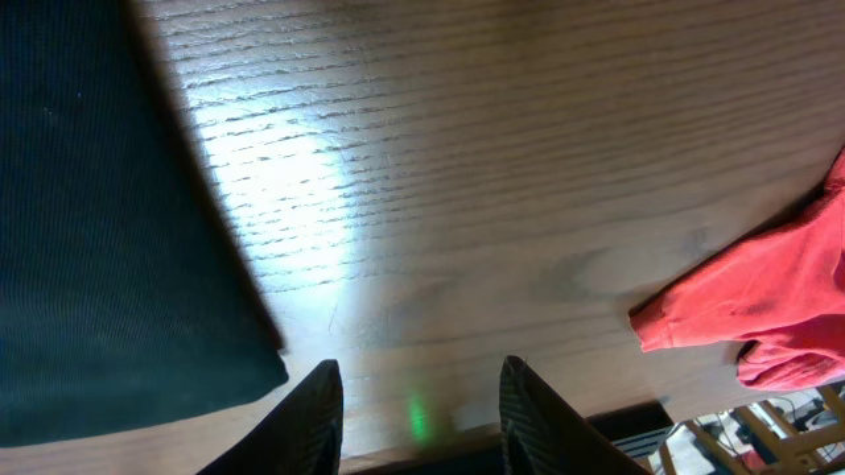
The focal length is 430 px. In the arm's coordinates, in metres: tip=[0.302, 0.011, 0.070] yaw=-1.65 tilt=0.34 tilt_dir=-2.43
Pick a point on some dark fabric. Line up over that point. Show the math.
Dark fabric: pixel (136, 342)
Where the gripper would land: (364, 193)
Error right in the picture ≈ -0.098 m
Error up in the picture ≈ -0.057 m
Picture right, in the arm's axes = (cos(yaw), sin(yaw)) = (cos(-1.65), sin(-1.65)) = (-0.079, -0.997)
Picture up, in the arm's axes = (-sin(yaw), cos(yaw)) = (0.997, -0.079)
Move = error right · picture right + error up · picture up = -0.098 · (-0.079, -0.997) + (-0.057) · (0.997, -0.079) = (-0.049, 0.102) m
New position = tip + move = (0.302, 0.011) + (-0.049, 0.102) = (0.253, 0.113) m
Length of the move = √((-0.049)² + 0.102²) = 0.113 m
Lined up before the move (within 0.02 m)? 0.113 ≥ 0.02, so no
